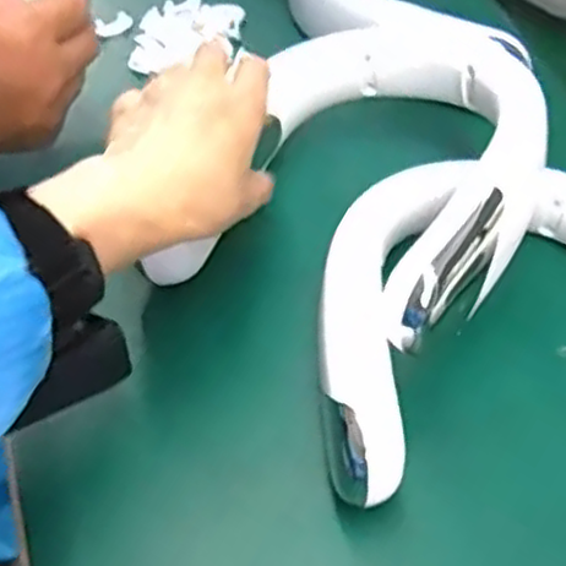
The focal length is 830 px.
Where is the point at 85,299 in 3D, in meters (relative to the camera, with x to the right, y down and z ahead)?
(-0.073, 0.007, 0.315)

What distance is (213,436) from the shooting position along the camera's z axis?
390mm

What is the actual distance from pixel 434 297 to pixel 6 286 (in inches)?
6.91

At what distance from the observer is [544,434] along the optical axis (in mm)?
384

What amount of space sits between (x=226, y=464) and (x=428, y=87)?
25.8 cm

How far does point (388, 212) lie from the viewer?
42.7 cm

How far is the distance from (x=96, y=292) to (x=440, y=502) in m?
0.175

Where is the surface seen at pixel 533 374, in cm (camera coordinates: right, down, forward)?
(12.7, 4.6, 40.9)

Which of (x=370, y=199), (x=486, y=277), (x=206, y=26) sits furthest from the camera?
(x=206, y=26)

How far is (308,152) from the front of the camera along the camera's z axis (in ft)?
1.689

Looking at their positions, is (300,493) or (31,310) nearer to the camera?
(31,310)

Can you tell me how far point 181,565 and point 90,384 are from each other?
86 millimetres

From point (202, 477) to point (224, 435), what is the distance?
0.024m

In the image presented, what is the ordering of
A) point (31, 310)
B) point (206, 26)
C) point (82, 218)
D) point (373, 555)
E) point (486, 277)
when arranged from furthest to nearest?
1. point (206, 26)
2. point (486, 277)
3. point (373, 555)
4. point (82, 218)
5. point (31, 310)

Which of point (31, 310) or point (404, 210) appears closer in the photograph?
point (31, 310)

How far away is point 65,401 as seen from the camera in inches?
13.63

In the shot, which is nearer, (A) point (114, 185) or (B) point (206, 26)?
(A) point (114, 185)

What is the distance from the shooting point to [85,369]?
1.134 ft

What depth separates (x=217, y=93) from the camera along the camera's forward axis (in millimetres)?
390

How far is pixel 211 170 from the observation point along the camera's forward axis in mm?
360

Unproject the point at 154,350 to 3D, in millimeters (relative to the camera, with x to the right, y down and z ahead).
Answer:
(-64, 35, 421)

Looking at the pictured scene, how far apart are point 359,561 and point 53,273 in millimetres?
174

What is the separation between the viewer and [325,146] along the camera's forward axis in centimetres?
52.0
